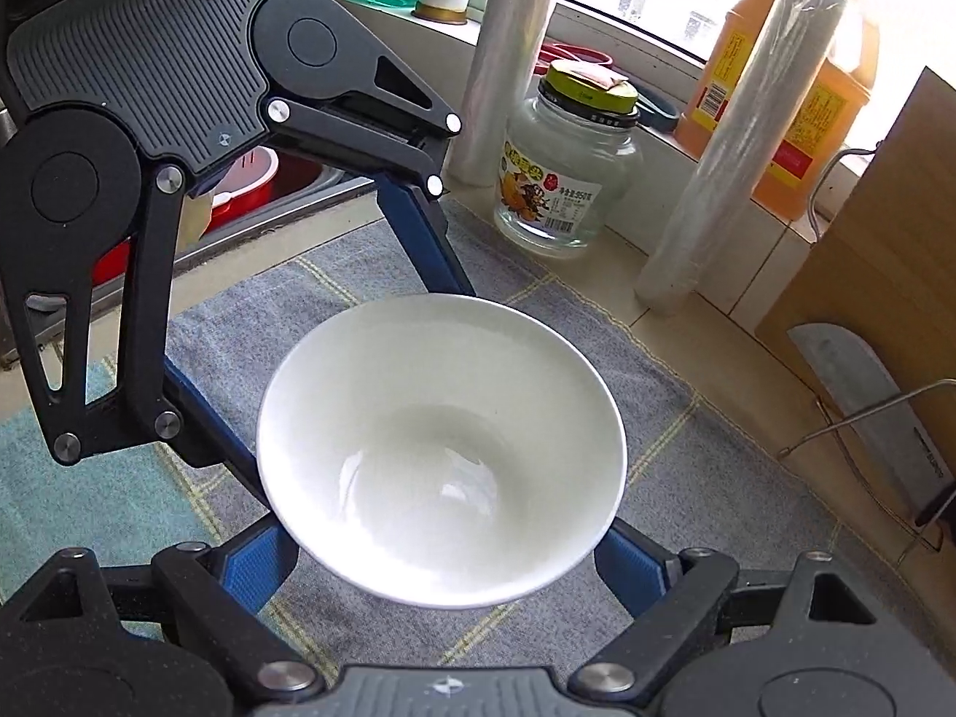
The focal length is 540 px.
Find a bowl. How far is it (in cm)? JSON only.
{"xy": [444, 447], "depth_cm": 18.3}
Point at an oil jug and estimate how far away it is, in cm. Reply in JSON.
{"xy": [793, 111], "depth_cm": 27.1}
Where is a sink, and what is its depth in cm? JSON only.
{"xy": [280, 208], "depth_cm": 39.9}
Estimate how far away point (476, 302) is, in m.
0.178
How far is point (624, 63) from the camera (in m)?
0.488
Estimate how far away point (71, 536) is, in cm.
22.1
